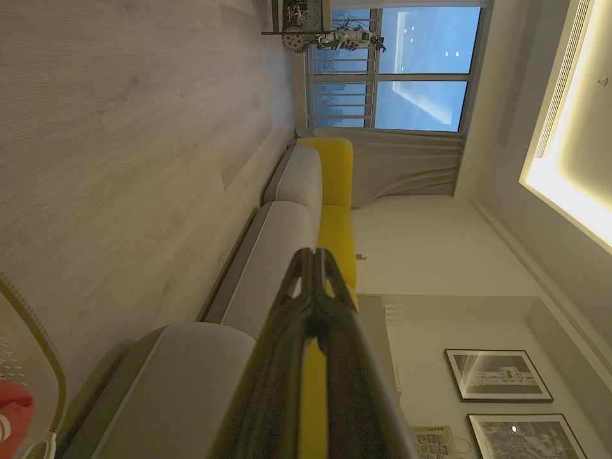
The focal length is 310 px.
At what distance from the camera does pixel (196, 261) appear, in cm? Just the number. 116.9
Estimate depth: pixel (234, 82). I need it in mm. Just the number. 1547
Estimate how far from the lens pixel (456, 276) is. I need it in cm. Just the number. 271.8
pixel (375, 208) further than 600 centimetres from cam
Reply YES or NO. NO
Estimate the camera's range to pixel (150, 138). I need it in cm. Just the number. 86.3
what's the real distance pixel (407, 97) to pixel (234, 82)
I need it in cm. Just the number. 289.1
